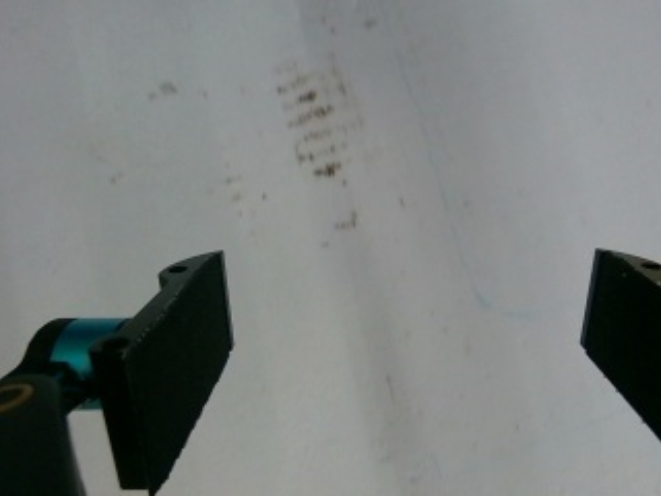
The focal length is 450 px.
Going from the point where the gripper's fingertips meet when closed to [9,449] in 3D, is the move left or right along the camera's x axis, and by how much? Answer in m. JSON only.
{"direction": "left", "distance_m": 0.051}

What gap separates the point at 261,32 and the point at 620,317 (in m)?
0.25

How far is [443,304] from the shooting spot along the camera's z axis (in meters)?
0.26

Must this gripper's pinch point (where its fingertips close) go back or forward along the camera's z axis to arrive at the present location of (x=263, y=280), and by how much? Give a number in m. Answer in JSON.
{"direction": "forward", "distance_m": 0.147}

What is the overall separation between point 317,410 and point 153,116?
0.19m

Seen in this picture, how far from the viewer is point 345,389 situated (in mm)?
255

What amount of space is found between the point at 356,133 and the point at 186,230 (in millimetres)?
113

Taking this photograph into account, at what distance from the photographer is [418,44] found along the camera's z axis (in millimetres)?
272

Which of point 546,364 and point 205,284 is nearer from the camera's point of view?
point 205,284

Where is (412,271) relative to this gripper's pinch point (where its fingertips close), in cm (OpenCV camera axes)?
(3.2, 0.7, 15.0)

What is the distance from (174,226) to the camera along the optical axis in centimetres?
25.9

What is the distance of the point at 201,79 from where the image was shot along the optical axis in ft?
0.87

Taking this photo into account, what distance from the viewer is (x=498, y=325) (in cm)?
26.1

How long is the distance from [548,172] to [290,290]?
17.3cm

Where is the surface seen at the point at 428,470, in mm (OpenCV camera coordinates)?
(56, 127, 253)

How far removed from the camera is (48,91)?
262 mm

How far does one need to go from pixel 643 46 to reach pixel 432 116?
0.15 meters

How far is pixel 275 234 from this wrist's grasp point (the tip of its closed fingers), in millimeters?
157

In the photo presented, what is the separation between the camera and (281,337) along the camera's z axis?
0.840ft

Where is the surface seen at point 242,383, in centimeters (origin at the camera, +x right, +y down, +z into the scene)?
(-4.8, 7.5, 25.3)

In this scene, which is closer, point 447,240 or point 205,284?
point 205,284

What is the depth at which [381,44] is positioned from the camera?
0.27m

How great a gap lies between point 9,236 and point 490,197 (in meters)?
0.27

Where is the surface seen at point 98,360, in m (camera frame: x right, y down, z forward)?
(-0.032, 0.016, 0.064)
